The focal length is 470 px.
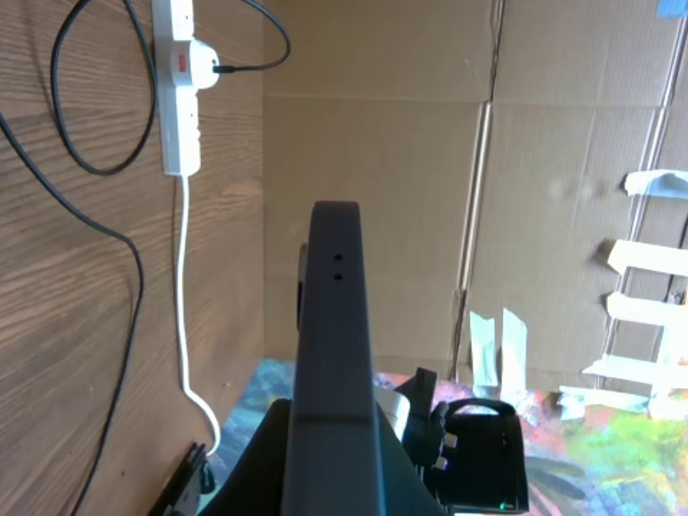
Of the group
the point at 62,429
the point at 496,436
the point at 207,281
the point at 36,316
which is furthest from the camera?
the point at 207,281

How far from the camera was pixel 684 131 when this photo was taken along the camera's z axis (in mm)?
881

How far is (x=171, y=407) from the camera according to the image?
60.9 centimetres

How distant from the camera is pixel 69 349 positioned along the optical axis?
0.40 m

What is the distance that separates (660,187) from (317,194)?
0.65 m

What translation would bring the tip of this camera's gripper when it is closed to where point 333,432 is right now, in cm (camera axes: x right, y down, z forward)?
(0.6, -0.8, -2.4)

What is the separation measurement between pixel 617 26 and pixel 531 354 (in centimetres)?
65.2

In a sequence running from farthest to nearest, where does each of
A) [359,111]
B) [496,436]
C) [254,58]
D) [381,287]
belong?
1. [381,287]
2. [359,111]
3. [254,58]
4. [496,436]

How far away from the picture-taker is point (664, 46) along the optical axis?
2.758 ft

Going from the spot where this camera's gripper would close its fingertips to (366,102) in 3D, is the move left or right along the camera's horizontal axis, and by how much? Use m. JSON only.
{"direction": "right", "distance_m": 0.049}

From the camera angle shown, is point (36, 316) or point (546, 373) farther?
point (546, 373)

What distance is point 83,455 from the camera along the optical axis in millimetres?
427

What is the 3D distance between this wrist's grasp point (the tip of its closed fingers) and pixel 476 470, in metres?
0.23

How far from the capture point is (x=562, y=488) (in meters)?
1.14

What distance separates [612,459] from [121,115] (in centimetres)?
122.8

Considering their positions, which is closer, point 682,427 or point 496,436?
point 496,436

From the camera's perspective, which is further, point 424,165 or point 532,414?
point 532,414

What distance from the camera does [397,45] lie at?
876 millimetres

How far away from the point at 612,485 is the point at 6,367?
127.2 centimetres

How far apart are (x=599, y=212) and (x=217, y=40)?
2.527 ft

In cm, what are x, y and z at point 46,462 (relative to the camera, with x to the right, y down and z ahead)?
(-25.3, 17.4, 37.6)

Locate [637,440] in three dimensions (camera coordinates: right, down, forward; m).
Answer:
(0.659, 0.412, 1.090)

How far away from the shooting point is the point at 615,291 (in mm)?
988

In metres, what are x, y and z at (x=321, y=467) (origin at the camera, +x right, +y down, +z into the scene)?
(-0.003, 0.029, 0.065)

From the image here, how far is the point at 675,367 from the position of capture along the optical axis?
1030 mm

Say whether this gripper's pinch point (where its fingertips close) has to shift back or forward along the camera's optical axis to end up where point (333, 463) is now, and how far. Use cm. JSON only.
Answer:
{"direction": "back", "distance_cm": 2.9}

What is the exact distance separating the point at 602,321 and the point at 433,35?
678mm
